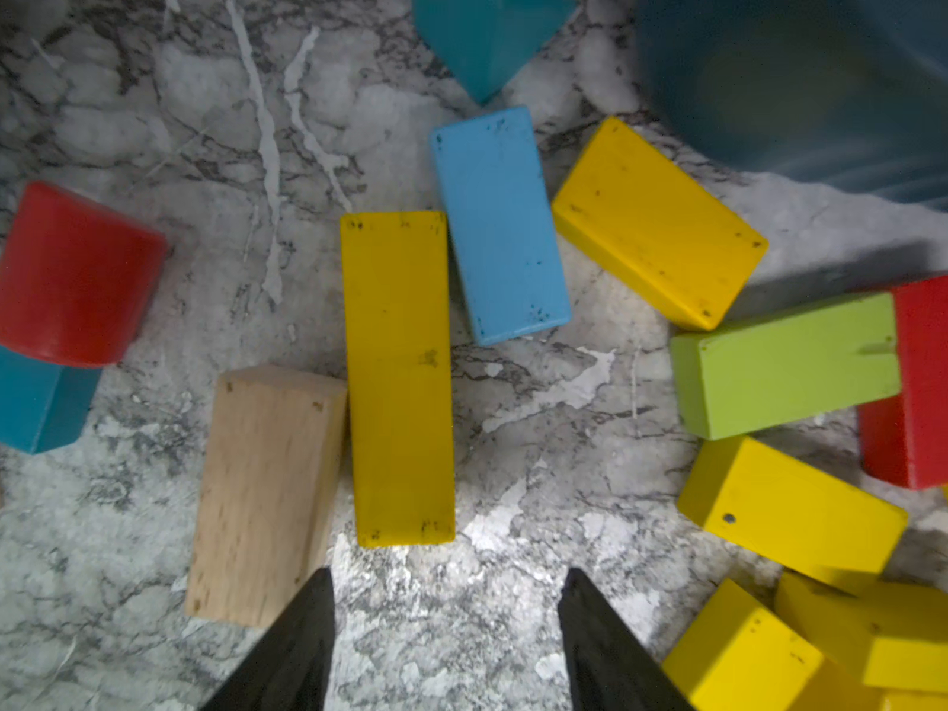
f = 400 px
The length of the yellow bar at (x=395, y=253) is what? Report lengths in centimetres. Round it. Answer in JSON. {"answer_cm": 9}
5 cm of clearance, enough for the yellow bar at (x=395, y=253)? Answer in JSON. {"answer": true}
distance camera the yellow bar at (x=395, y=253)
Report lengths in centimetres. Round it. Answer in JSON. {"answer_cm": 11}
Report the point-to-point distance between the short yellow block at (x=632, y=211) and the yellow bar at (x=395, y=253). Report lengths in centimetres. Round it. Answer in JSON. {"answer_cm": 7}
